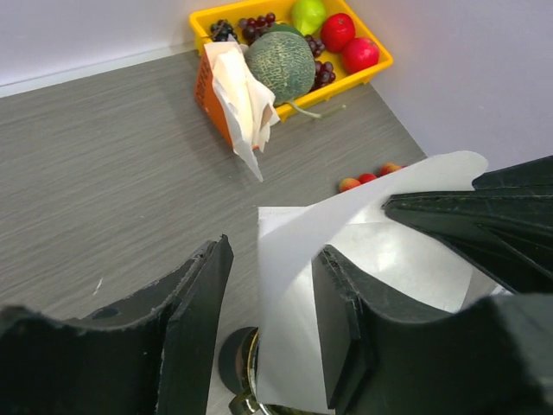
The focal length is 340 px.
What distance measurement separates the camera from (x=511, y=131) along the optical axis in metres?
0.63

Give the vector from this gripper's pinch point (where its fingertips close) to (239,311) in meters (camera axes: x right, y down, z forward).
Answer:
(-0.051, 0.130, 0.342)

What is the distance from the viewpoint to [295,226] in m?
0.14

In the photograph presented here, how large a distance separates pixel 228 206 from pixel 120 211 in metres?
0.16

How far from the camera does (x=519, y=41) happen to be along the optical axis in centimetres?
56.1

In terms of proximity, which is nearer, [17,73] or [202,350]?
[202,350]

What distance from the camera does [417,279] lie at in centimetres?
16.8

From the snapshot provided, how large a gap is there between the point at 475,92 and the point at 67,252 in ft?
2.45

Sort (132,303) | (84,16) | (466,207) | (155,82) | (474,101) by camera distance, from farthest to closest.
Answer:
(474,101)
(155,82)
(84,16)
(466,207)
(132,303)

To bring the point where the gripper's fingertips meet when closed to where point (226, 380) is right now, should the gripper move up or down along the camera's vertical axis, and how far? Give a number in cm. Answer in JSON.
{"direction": "down", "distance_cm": 20.7}

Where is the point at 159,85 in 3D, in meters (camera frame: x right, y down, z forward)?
(-0.209, -0.220, 0.598)

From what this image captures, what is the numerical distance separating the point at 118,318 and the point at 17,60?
61.8 cm

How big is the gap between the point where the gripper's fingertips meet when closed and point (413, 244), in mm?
73

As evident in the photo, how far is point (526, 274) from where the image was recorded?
14.7 cm

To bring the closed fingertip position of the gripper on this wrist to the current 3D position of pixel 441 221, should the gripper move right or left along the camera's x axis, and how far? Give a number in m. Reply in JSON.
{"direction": "right", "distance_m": 0.073}

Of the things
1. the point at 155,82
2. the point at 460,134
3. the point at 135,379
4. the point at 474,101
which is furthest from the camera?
the point at 460,134

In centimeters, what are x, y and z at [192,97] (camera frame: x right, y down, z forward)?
(-15.3, -20.2, 60.9)

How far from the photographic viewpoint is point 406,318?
6.8cm

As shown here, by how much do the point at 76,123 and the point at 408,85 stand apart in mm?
658

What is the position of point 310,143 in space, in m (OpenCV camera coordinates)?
(0.064, -0.126, 0.654)

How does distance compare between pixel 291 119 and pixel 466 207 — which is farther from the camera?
pixel 291 119

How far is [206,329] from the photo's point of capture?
0.11 meters

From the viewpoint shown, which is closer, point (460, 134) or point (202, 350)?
point (202, 350)

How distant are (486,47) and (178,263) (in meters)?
0.65

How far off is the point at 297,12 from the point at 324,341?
30.28 inches

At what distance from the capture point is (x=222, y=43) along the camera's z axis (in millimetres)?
516

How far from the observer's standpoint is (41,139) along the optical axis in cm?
49.7
